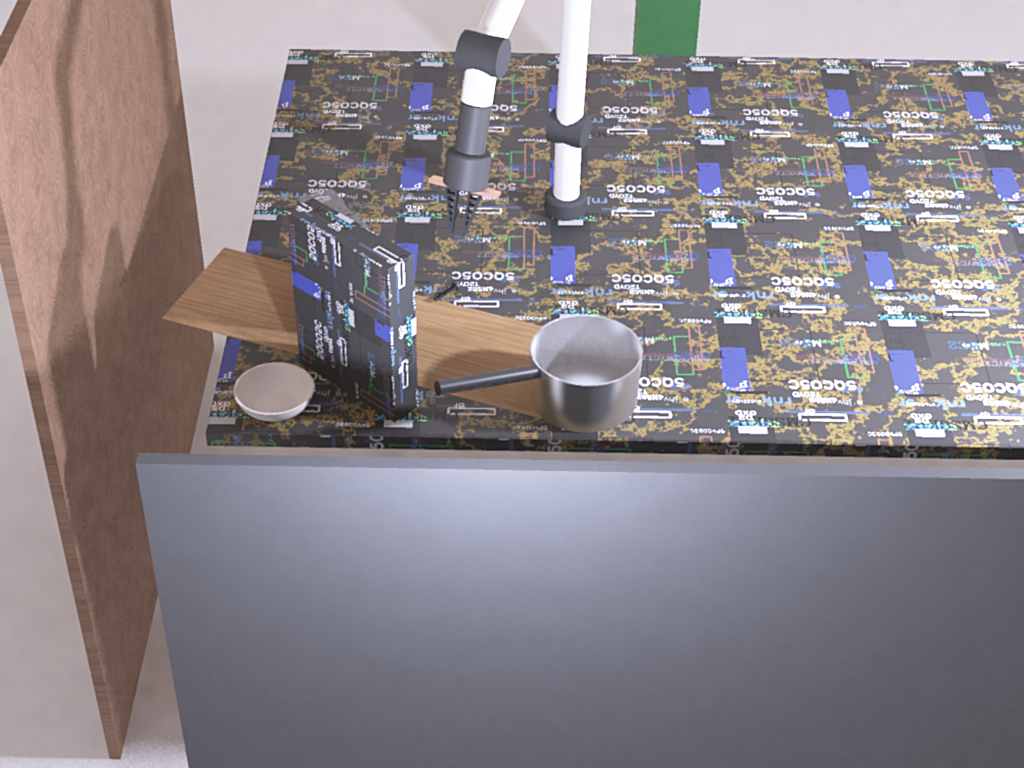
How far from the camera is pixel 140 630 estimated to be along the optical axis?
3268 millimetres

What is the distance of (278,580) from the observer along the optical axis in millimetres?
2320

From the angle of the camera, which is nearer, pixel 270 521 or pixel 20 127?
pixel 270 521

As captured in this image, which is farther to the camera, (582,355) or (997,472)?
(582,355)

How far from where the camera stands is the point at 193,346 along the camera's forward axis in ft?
12.322

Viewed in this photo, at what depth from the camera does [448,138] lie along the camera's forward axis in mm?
3253

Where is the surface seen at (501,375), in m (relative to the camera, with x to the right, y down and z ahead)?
(-0.015, -0.013, 2.566)

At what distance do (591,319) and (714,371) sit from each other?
0.217m

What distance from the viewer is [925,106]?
11.027ft

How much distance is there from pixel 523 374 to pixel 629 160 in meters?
0.762

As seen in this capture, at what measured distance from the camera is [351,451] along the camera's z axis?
3748 millimetres

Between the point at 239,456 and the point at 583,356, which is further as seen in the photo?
the point at 583,356

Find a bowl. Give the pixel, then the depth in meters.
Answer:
(274, 391), 2.688 meters

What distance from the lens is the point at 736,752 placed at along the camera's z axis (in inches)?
100.18

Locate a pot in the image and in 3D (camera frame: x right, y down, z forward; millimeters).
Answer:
(577, 362), at (103, -34, 2750)

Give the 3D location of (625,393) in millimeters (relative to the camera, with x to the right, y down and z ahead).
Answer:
(170, 14, 2608)

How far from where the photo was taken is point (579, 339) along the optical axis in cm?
272.2

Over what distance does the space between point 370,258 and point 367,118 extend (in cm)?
89.3

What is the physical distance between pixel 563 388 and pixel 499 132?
846 mm
